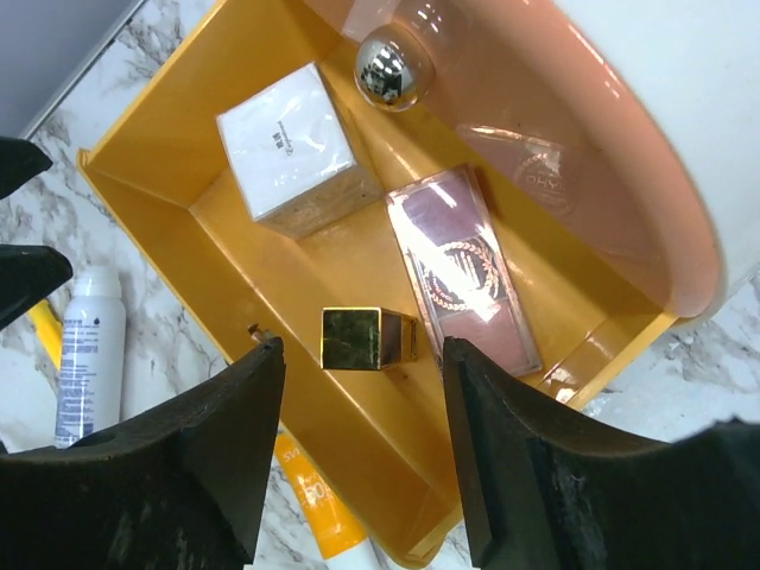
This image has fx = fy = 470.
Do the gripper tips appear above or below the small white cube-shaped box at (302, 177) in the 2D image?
below
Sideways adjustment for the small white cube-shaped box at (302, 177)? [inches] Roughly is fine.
1 to the left
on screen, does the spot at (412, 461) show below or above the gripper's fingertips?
below
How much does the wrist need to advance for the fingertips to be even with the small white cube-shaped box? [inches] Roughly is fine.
4
